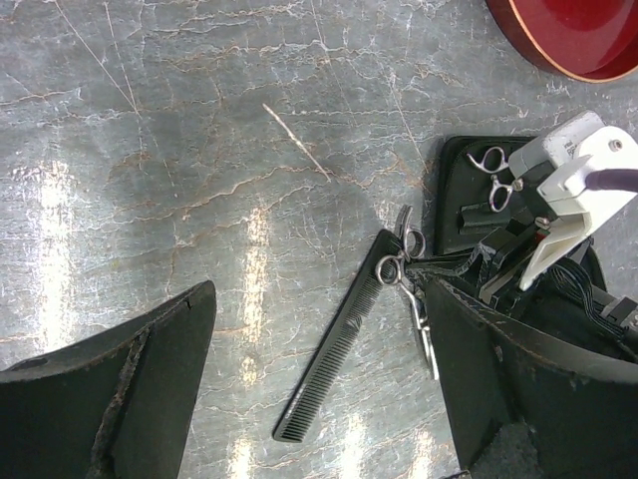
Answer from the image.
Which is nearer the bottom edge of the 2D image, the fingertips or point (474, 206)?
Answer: The fingertips.
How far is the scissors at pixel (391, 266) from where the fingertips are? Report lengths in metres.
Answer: About 0.177 m.
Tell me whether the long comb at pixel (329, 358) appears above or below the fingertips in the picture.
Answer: Below.
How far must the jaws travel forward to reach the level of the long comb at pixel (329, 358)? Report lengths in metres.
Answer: About 0.044 m.
